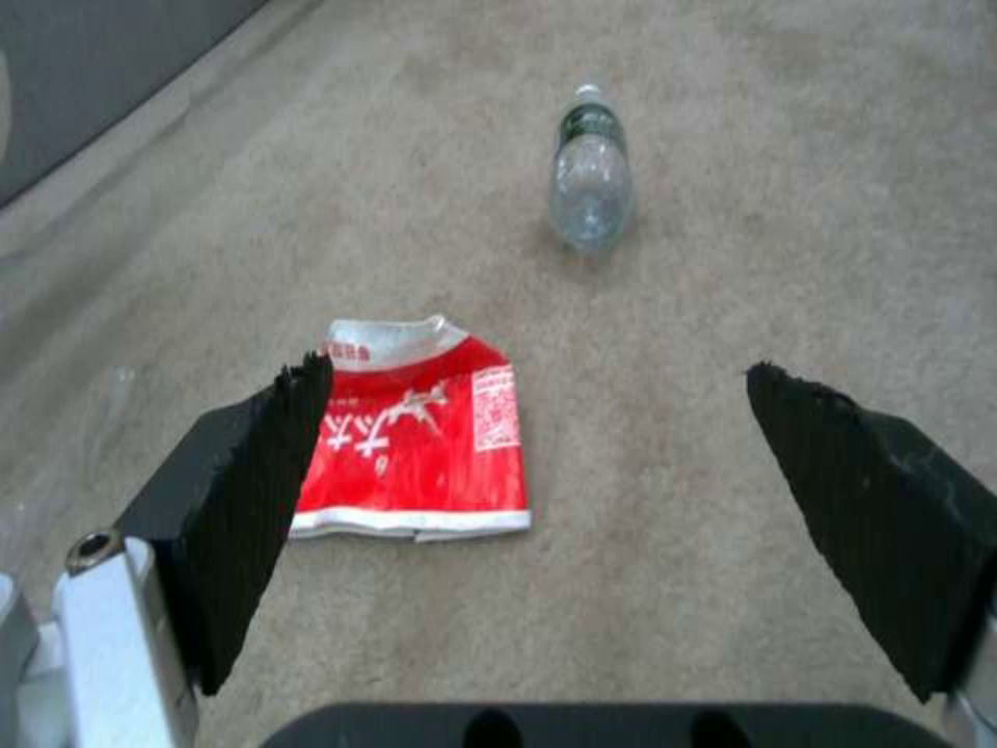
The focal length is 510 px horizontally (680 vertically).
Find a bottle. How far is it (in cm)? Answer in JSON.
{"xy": [590, 201], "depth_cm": 33.3}
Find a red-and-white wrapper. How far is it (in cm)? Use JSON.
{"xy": [416, 458], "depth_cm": 29.0}
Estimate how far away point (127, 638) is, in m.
0.061
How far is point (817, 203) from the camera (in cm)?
36.5
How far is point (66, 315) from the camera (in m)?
0.506
